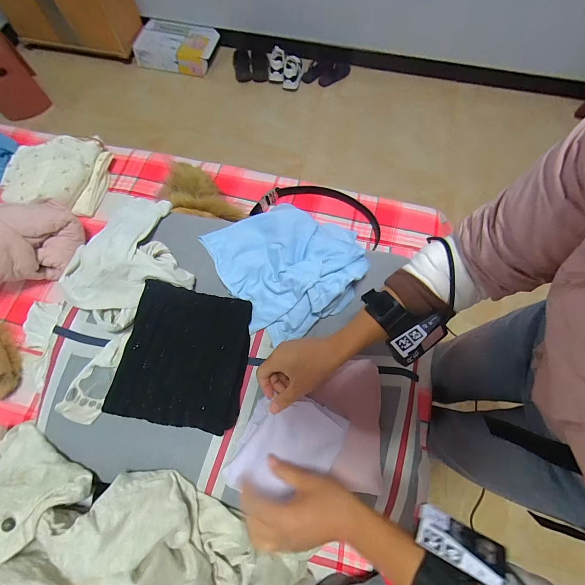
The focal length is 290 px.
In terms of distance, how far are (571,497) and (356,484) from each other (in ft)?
0.92

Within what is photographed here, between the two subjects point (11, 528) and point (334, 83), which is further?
point (334, 83)

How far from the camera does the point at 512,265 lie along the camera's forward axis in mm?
283

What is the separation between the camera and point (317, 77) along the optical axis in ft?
5.08

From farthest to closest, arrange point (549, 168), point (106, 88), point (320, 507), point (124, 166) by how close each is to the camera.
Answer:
point (106, 88) > point (124, 166) > point (320, 507) > point (549, 168)

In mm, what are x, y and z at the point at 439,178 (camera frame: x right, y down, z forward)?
(798, -621, 1554)

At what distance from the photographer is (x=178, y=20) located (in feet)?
4.49

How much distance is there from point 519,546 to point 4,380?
5.299ft

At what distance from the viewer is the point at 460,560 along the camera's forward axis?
243 millimetres

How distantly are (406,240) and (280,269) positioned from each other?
21.01 inches

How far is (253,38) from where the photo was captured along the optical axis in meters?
1.39

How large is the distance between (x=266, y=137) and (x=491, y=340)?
1.45 metres

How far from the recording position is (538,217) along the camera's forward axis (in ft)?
0.78

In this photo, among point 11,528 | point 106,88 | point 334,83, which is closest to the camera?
point 11,528

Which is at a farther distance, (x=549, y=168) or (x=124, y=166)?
(x=124, y=166)

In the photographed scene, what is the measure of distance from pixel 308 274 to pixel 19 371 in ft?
2.46

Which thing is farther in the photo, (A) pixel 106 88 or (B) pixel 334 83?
(B) pixel 334 83

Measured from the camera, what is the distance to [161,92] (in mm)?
1463

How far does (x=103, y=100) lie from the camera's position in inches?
56.32

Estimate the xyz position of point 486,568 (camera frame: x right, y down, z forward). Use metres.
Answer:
(0.158, 0.226, 0.233)

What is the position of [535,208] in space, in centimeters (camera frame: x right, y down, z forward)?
(20.1, -6.9, 23.7)

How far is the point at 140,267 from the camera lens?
43.5cm

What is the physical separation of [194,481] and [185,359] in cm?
20.2
